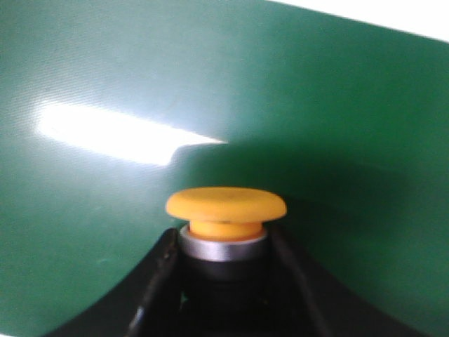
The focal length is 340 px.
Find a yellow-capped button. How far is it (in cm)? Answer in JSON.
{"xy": [220, 213], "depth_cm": 9.6}
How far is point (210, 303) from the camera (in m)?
0.096
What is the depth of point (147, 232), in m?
0.132
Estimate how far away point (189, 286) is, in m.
0.088
